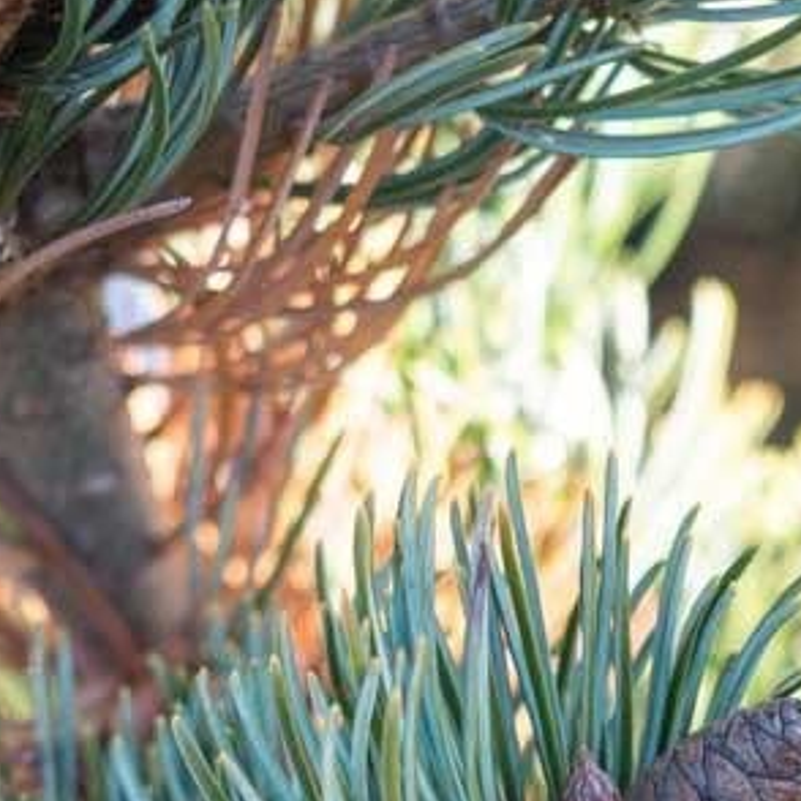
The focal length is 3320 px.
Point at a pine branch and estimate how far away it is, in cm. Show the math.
Pixel: (77, 467)
Edges: (25, 295), (129, 663)
Size in pixels = √((129 − 25)² + (663 − 295)²) = 382 px
True size ≈ 5.1 cm
Depth = focal length × true size / size in pixels = 3320 × 5.1 / 382 = 44.3 cm
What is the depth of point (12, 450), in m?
0.439
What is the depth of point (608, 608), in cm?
38.8
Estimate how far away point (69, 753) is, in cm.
44.5
